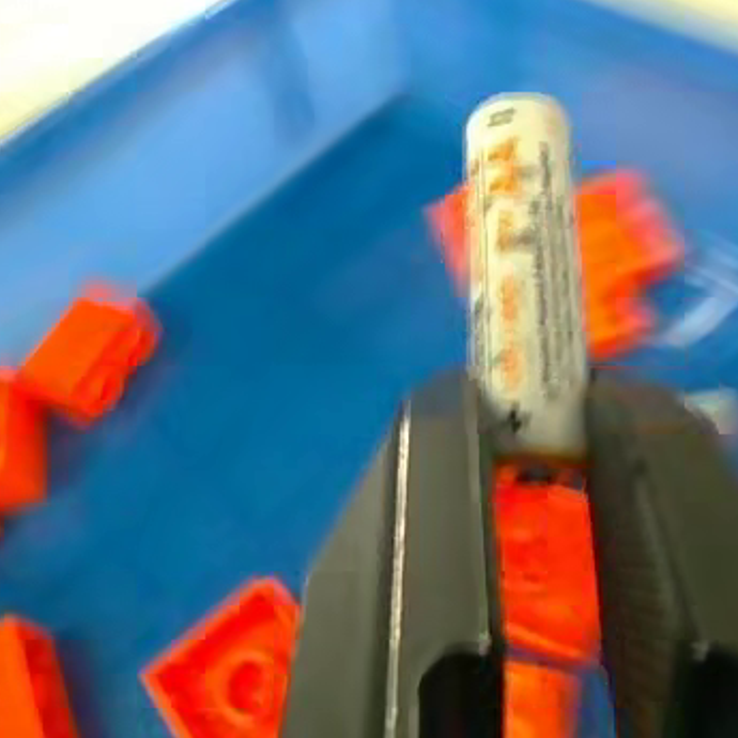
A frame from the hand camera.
Could you tell me the width of the battery? In centimeters, please.
Around 1.3 cm, I'd say.
Depth to the battery, please. In centimeters, please.
Somewhere near 9.6 cm.
